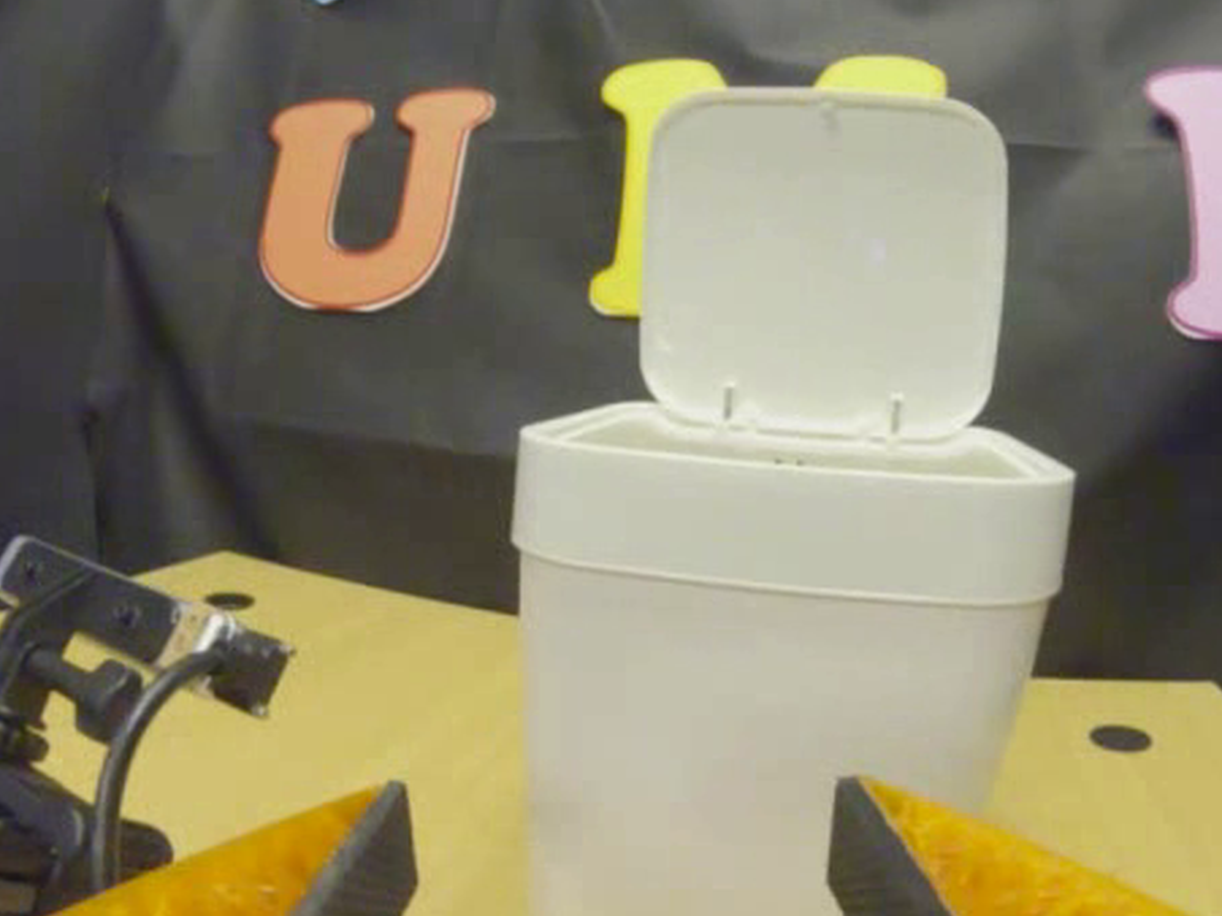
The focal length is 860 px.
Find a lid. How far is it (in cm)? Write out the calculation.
Position in the image: (825, 250)
Endpoints: (642, 250), (1004, 273)
Apparent span = sqrt((1004 - 642)**2 + (273 - 250)**2) = 363 px
Actual span ~ 19.6 cm
Distance from the camera = focal length * actual span / apparent span = 860 * 19.6 / 363 = 46.4 cm
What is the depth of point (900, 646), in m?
0.264
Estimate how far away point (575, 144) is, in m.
0.876
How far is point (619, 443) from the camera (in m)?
0.424
